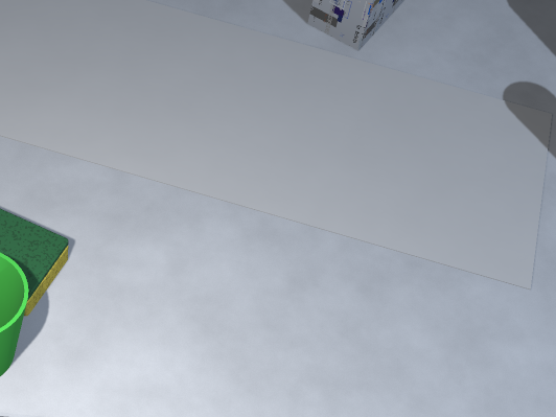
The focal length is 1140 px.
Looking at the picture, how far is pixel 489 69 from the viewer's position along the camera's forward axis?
3.904ft

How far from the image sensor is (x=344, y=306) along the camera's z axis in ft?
3.196

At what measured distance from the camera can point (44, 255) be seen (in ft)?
3.040

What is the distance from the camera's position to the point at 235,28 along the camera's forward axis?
1170mm

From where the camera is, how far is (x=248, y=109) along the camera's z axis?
43.36 inches

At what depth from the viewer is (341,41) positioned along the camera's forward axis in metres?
1.182

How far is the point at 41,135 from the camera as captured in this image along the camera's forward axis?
3.418 feet
